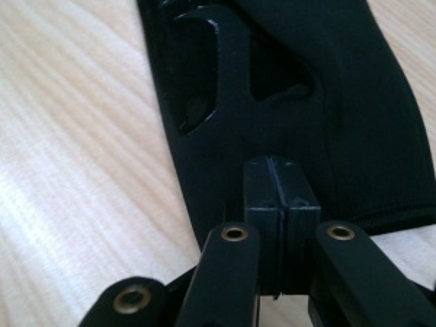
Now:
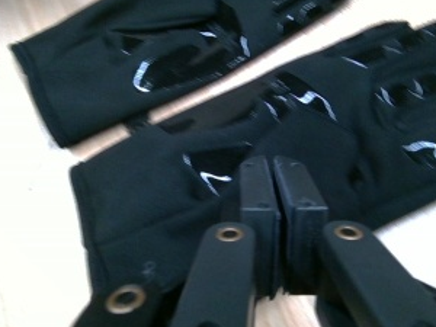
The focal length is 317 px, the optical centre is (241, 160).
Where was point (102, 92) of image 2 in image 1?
out of view
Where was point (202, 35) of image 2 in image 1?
out of view
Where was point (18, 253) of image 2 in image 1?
out of view
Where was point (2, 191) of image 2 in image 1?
out of view
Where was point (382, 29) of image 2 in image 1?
out of view
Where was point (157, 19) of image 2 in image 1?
out of view
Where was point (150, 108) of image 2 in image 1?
out of view
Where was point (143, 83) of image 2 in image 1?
out of view
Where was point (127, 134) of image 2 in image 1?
out of view
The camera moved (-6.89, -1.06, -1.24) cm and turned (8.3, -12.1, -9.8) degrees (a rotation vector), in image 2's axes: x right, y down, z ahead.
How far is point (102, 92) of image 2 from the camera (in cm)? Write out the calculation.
Match in image 1: out of view, so can't triangulate
Estimated depth: about 16.1 cm
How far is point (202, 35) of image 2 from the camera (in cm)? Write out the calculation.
Match in image 1: out of view, so can't triangulate
Estimated depth: about 17.5 cm
